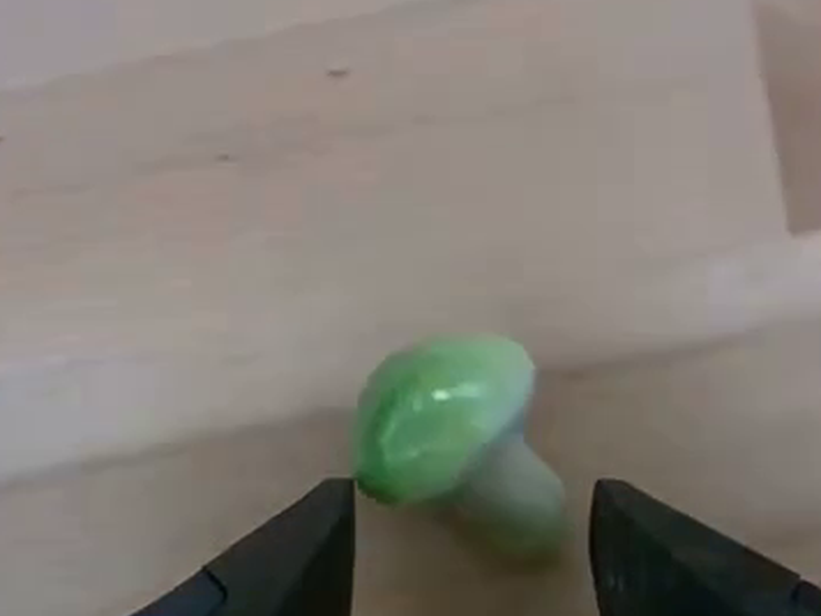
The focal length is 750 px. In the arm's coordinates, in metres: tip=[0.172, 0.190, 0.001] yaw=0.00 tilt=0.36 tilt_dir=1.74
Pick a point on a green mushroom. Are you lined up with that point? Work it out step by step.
Green mushroom: pixel (450, 444)
Going straight down, the gripper lands at: (450, 505)
Gap right in the picture ≈ 0.000 m
Gap up in the picture ≈ 0.010 m
Picture right, in the arm's axes = (cos(yaw), sin(yaw)) = (cos(0.00), sin(0.00)) = (1.000, 0.000)
Picture up, in the arm's axes = (-sin(yaw), cos(yaw)) = (0.000, 1.000)
Move = gap right × picture right + gap up × picture up = 0.000 × (1.000, 0.000) + 0.010 × (0.000, 1.000) = (0.000, 0.010) m
New position = tip + move = (0.172, 0.190) + (0.000, 0.010) = (0.172, 0.200) m
Distance to move = √(0.000² + 0.010²) = 0.010 m
Lined up (within 0.02 m)? 0.010 < 0.02, so yes
